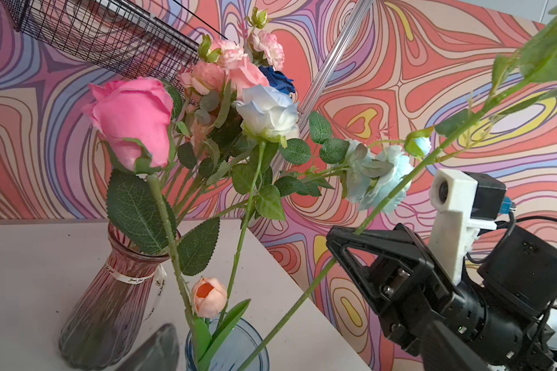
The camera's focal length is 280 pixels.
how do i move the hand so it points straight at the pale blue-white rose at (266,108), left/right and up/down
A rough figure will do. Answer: 0.03 metres left, 0.02 metres up
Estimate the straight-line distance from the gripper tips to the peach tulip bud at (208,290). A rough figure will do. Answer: 0.18 metres
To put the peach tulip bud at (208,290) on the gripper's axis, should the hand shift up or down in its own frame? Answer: down
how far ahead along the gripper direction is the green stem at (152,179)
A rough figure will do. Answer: 0.12 metres
